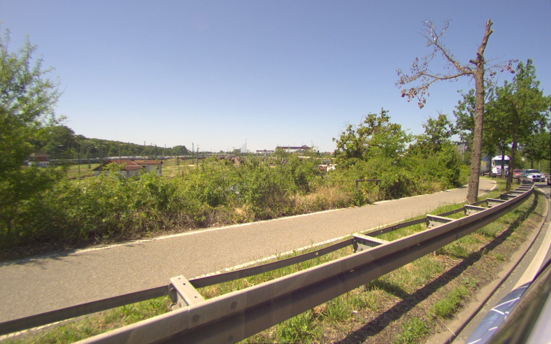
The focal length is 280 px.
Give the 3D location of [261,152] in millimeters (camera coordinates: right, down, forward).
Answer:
(-305, -457, 8391)

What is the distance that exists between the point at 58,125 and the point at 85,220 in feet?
5.20

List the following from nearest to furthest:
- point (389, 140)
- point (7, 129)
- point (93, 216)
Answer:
point (7, 129), point (93, 216), point (389, 140)

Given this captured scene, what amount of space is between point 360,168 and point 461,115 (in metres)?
7.62

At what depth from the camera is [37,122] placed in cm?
477

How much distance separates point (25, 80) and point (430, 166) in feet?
66.4

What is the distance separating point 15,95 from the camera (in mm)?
4104

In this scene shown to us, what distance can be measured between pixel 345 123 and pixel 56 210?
16809 millimetres

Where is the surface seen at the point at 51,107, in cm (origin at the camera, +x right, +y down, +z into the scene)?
(-381, -102, 493)

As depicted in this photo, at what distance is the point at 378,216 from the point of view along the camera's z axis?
7.54 metres

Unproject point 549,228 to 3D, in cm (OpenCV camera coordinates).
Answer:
(688, 144, 706)

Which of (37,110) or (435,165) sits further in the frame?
(435,165)

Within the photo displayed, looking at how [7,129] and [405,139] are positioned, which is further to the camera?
[405,139]

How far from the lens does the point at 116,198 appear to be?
5172 millimetres

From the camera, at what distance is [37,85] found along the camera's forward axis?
4439mm

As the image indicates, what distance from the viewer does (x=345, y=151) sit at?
18.2 metres

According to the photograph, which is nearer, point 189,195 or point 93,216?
point 93,216

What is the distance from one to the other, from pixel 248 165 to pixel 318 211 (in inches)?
88.7

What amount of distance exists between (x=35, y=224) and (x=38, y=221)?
0.16 feet

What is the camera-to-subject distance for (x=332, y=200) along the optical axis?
28.0ft

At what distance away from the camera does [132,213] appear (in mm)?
4885

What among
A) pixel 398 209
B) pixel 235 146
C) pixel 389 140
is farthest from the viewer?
pixel 389 140

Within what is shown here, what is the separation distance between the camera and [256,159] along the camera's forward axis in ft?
28.6
